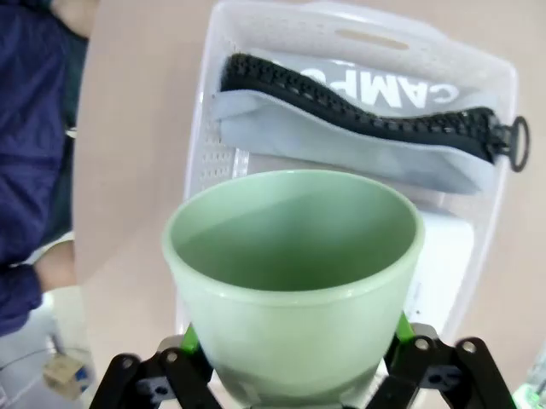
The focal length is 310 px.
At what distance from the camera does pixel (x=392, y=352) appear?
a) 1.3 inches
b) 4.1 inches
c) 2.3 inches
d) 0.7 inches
b)
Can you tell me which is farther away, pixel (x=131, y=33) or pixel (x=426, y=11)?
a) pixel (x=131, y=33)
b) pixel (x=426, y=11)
a)
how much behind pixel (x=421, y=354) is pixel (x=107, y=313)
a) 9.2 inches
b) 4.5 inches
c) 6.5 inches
a)
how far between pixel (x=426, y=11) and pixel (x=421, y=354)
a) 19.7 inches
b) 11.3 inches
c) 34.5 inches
b)
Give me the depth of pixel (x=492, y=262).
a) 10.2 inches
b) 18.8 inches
a)
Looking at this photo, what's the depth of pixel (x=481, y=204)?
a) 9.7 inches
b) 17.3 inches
a)
